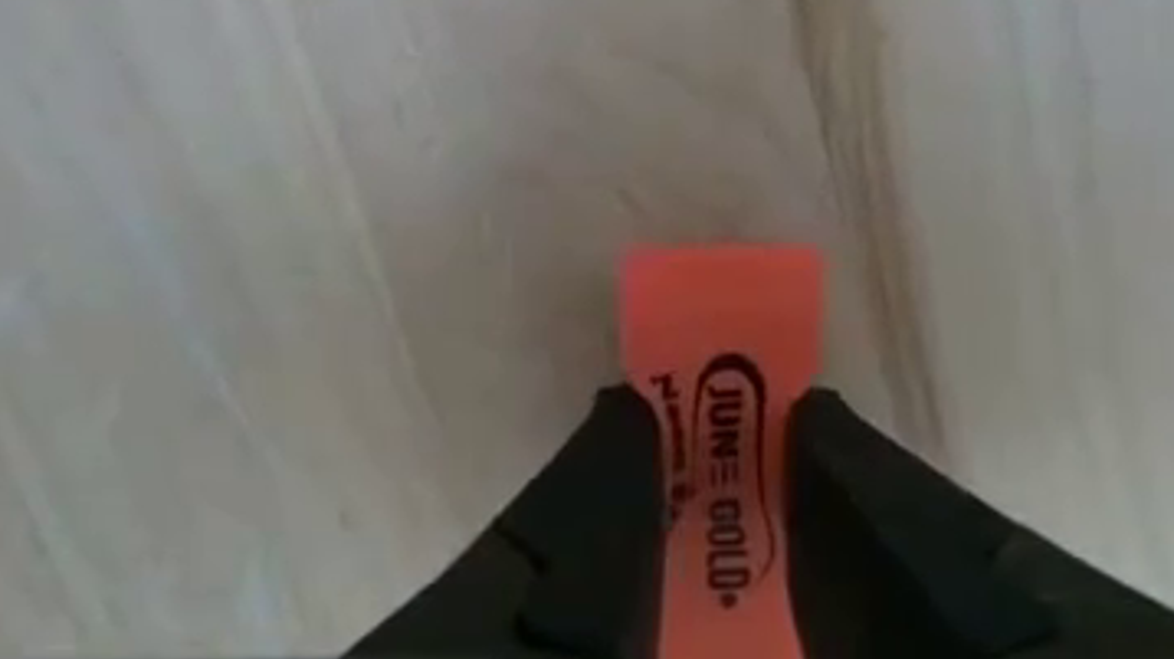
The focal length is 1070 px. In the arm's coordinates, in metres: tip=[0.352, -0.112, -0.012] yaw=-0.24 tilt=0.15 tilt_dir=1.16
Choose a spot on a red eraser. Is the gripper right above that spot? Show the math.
Red eraser: pixel (719, 368)
Where the gripper would land: (706, 425)
Error right in the picture ≈ 0.000 m
Error up in the picture ≈ 0.008 m
Picture right, in the arm's axes = (cos(yaw), sin(yaw)) = (cos(-0.24), sin(-0.24)) = (0.971, -0.238)
Picture up, in the arm's axes = (-sin(yaw), cos(yaw)) = (0.238, 0.971)
Move = error right × picture right + error up × picture up = 0.000 × (0.971, -0.238) + 0.008 × (0.238, 0.971) = (0.002, 0.008) m
Goal = tip + move = (0.352, -0.112) + (0.002, 0.008) = (0.354, -0.104) m
Distance to move = √(0.002² + 0.008²) = 0.008 m
Lined up (within 0.02 m)? 0.008 < 0.02, so yes
